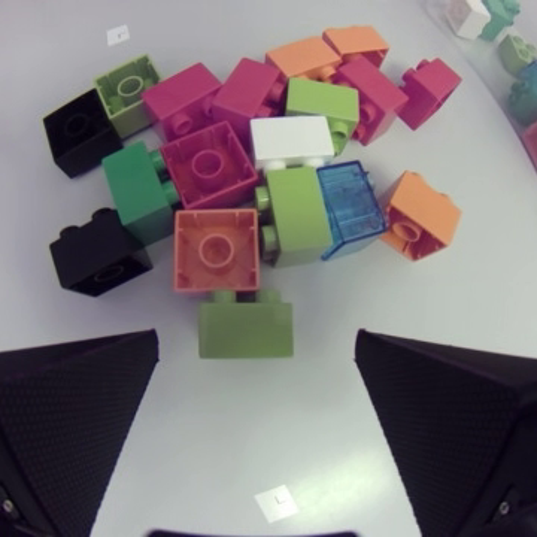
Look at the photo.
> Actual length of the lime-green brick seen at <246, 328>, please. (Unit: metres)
Measured end to end, the lime-green brick seen at <246, 328> is approximately 0.031 m.
